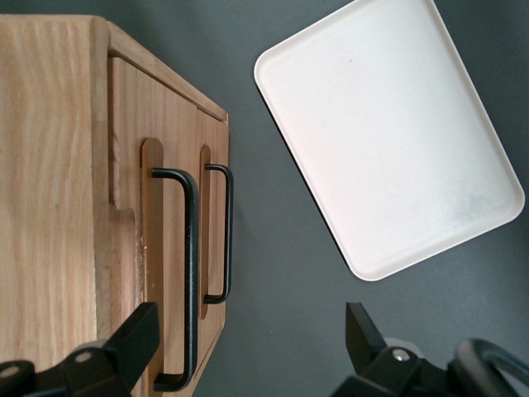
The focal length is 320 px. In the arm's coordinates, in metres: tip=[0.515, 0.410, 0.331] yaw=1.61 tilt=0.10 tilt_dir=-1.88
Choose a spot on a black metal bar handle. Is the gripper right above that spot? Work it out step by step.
Black metal bar handle: at (166, 382)
Where the gripper would land: (285, 212)
Gap right in the picture ≈ -0.079 m
Gap up in the picture ≈ -0.094 m
Picture right, in the arm's axes = (cos(yaw), sin(yaw)) = (cos(1.61), sin(1.61)) = (-0.039, 0.999)
Picture up, in the arm's axes = (-sin(yaw), cos(yaw)) = (-0.999, -0.039)
Move = gap right × picture right + gap up × picture up = -0.079 × (-0.039, 0.999) + (-0.094) × (-0.999, -0.039) = (0.097, -0.075) m
Target = tip + move = (0.515, 0.410) + (0.097, -0.075) = (0.612, 0.335) m
Length of the move = √(0.097² + (-0.075)²) = 0.123 m
Lined up (within 0.02 m)? 0.123 ≥ 0.02, so no
